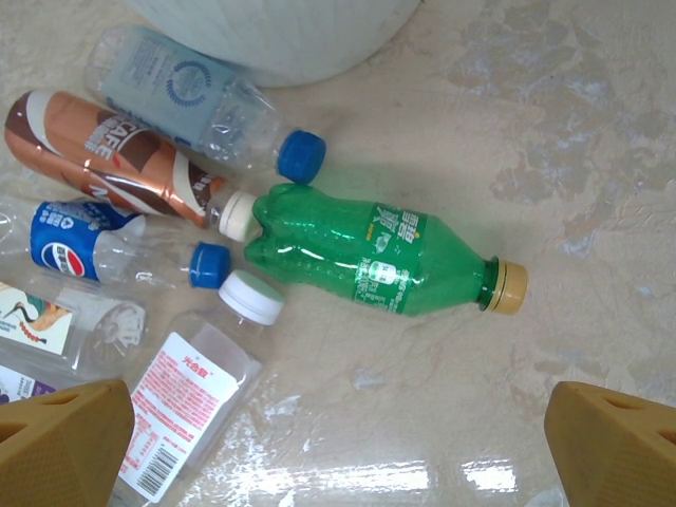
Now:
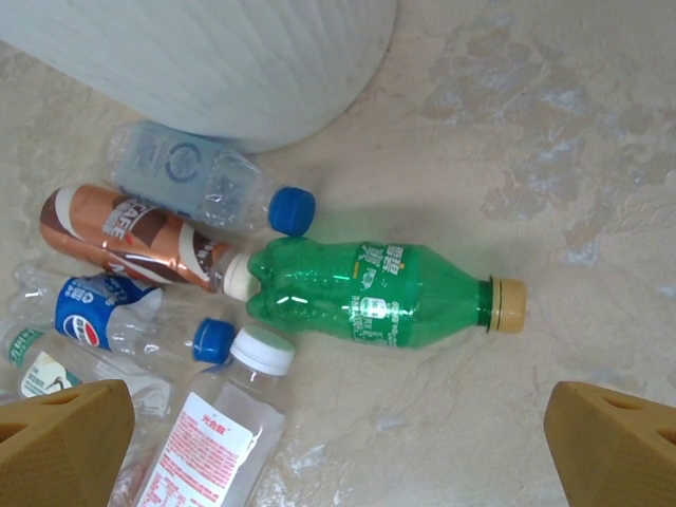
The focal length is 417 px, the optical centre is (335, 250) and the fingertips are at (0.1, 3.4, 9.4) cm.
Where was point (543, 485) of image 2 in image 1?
[502, 449]
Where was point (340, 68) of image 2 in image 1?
[379, 11]
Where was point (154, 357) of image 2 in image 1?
[144, 285]
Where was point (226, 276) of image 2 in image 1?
[224, 213]
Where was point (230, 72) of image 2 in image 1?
out of view
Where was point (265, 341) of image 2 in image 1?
[257, 289]
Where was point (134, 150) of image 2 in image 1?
[130, 59]
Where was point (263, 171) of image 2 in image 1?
[276, 109]
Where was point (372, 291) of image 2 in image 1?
[384, 256]
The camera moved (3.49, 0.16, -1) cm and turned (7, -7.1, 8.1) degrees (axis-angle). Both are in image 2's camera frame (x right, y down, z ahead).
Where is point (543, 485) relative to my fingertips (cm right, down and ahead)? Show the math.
Same point in image 1: (502, 449)
Lens distortion: small
Corrected for the turn = (502, 449) rotated by (-7, 7.1, -8.1) degrees = (615, 498)
Parallax in x = 615 - 543 = 72 px
Pixels from centre = 615 - 335 = 280 px
Depth = (focal length · move right - pixels from centre · move ahead) / parallax = (417 · 3.49 - 280 · (-1)) / 72 = (1455.33 - (-280)) / 72 = 1735.33 / 72 = 24.1 cm
Right of the camera ≈ 12.1 cm
Down from the camera ≈ 13.7 cm
Offset = (right, down, depth) - fingertips = (12.1, 13.7, 24.1) - (0.1, 3.4, 9.4) = (12.0, 10.3, 14.7) cm
Between the fingers? no
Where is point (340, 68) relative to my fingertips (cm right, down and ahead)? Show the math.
Same point in image 1: (379, 11)
Lens distortion: small
Corrected for the turn = (379, 11) rotated by (-7, 7.1, -8.1) degrees = (398, 64)
Parallax in x = 398 - 340 = 58 px
Pixels from centre = 398 - 335 = 63 px
Depth = (focal length · move right - pixels from centre · move ahead) / parallax = (417 · 3.49 - 63 · (-1)) / 58 = (1455.33 - (-63)) / 58 = 1518.33 / 58 = 26.2 cm
Right of the camera ≈ 0.3 cm
Down from the camera ≈ -11.6 cm
Offset = (right, down, depth) - fingertips = (0.3, -11.6, 26.2) - (0.1, 3.4, 9.4) = (0.2, -15.0, 16.8) cm
Between the fingers? no
